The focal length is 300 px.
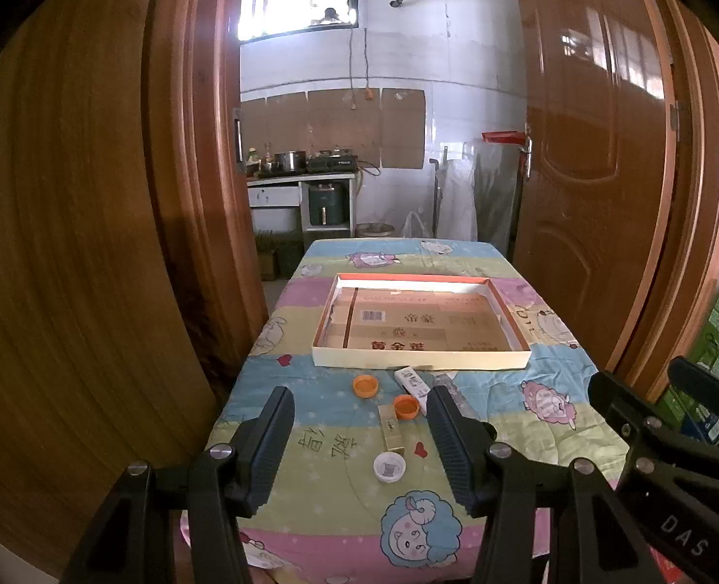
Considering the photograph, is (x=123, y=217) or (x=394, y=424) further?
(x=394, y=424)

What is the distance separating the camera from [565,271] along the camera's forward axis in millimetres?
824

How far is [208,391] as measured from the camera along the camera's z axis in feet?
1.059

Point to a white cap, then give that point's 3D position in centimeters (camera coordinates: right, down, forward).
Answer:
(388,466), at (2.8, 16.7, 25.0)

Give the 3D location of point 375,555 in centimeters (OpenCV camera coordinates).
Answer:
(1.3, 21.6, 17.5)

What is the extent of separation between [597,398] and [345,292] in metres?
0.494

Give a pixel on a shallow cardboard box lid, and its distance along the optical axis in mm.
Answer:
(421, 362), 372 mm

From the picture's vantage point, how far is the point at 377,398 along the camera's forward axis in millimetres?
340

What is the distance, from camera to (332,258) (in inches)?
29.35

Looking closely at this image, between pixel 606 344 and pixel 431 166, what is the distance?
6.359 feet

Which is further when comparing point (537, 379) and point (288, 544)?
point (537, 379)

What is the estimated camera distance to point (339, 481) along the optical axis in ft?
0.795

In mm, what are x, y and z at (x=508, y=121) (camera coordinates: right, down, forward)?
(1200, -1413, 1929)

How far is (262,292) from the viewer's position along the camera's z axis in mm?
492

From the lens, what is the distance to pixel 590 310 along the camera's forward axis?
0.672 metres

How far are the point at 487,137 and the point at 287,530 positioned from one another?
6.782 feet

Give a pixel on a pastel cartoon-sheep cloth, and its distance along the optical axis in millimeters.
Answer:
[550, 403], 307 millimeters

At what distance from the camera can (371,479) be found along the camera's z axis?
24.4 cm

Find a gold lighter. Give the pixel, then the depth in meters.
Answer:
(393, 428), 0.297 meters

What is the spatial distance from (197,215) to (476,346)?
416mm

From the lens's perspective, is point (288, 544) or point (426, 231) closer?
point (288, 544)
